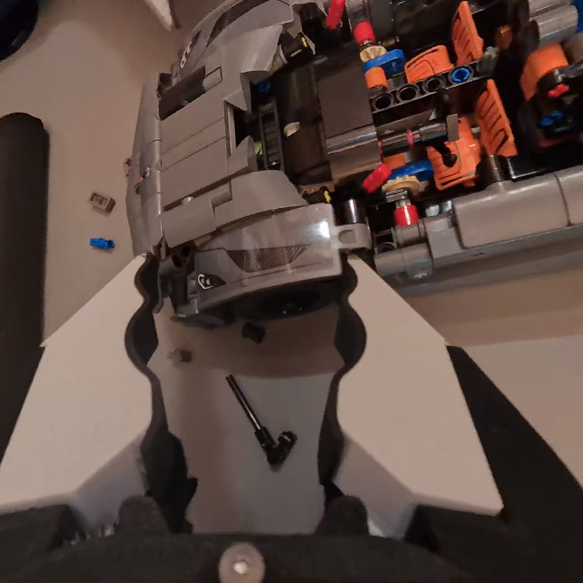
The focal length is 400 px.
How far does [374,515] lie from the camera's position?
70 millimetres

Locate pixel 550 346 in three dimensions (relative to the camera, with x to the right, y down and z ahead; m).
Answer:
(0.086, 0.019, 0.148)

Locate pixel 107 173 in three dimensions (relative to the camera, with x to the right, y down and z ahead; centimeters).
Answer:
(-11.2, -7.0, 22.6)

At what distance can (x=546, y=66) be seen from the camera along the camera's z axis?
4.49 inches

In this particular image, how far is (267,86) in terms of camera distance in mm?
149

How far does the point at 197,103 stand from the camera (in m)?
0.149

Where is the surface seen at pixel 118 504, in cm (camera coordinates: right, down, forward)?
(-3.0, 3.6, 6.4)

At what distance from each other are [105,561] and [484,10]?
18.0 centimetres

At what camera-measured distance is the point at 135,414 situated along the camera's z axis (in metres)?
0.070

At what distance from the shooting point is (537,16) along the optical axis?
11.4 cm

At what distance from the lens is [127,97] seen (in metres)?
0.235

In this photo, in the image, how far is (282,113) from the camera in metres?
0.144

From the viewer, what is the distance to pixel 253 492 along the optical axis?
6.36 inches

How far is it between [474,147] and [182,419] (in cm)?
15.5
